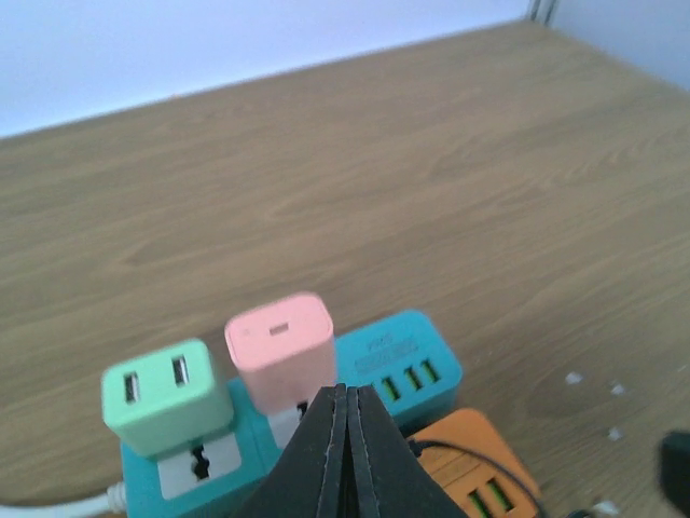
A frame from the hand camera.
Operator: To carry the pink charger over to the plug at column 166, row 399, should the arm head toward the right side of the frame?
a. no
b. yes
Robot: a
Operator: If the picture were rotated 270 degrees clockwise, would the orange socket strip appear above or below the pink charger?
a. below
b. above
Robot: b
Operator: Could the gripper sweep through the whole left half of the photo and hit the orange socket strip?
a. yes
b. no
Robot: b
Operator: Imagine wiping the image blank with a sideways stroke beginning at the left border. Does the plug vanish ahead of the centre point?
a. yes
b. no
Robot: a
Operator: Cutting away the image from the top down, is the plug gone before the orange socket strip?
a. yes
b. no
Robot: a
